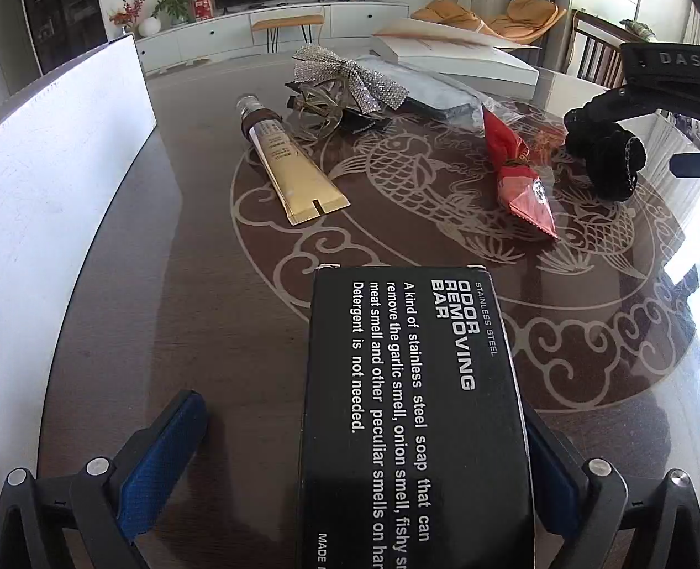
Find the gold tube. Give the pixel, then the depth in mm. (295,172), 183 mm
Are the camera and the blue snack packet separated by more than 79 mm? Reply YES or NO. no blue snack packet in view
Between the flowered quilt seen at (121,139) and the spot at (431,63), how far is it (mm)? can't see any flowered quilt
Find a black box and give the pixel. (411,444)
